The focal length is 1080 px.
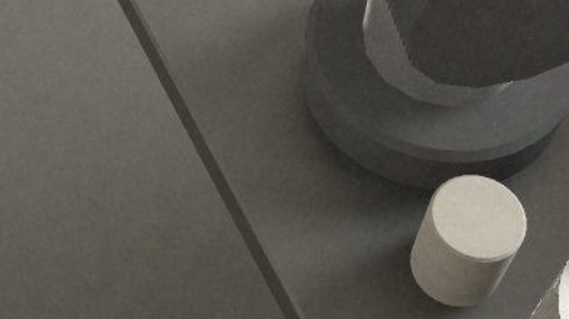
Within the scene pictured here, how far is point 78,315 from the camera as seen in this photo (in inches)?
47.52

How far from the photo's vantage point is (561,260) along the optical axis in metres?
0.519

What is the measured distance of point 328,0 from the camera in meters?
0.542

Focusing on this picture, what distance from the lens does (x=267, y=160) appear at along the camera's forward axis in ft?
1.754

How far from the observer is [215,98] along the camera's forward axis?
1.806ft

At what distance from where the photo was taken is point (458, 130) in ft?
1.670

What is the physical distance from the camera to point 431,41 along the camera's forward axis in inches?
16.84
